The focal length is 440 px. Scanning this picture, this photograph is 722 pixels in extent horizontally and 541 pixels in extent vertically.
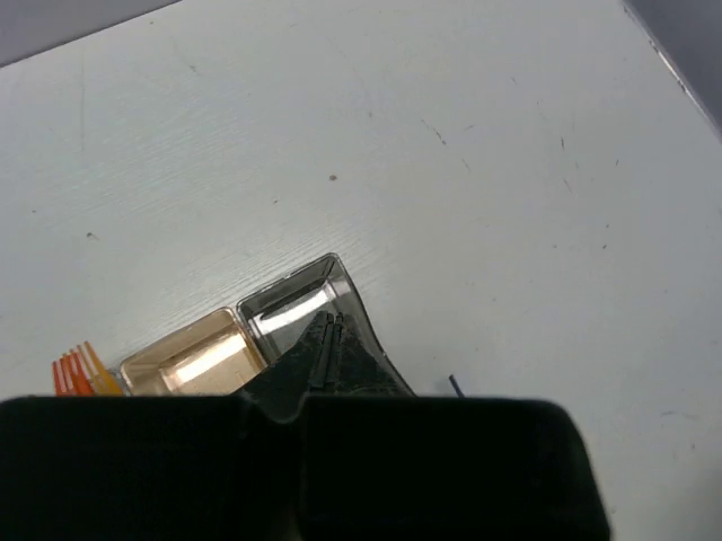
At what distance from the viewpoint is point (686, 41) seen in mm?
500

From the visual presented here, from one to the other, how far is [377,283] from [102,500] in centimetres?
35.8

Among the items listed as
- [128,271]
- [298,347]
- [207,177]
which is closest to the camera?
[298,347]

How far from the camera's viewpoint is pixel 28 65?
0.38m

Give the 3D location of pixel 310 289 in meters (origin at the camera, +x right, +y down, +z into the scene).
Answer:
(-0.035, 0.012, 0.372)

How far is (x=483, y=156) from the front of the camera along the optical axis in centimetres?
42.2

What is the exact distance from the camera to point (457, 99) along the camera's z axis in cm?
43.0

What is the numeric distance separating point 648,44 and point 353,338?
0.55 meters

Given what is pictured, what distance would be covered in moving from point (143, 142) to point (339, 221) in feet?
0.60

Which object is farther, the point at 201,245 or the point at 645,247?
the point at 645,247

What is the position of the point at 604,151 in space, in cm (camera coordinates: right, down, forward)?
(25.3, -12.4, 44.1)

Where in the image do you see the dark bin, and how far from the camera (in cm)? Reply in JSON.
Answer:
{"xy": [296, 301], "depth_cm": 37.0}

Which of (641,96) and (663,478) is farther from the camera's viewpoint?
(641,96)

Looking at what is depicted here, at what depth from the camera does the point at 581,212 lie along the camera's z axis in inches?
16.73

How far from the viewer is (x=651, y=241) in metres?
0.43

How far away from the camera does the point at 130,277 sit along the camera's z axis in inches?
14.13

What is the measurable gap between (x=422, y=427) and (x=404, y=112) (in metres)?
0.42

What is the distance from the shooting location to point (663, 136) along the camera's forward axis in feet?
1.49
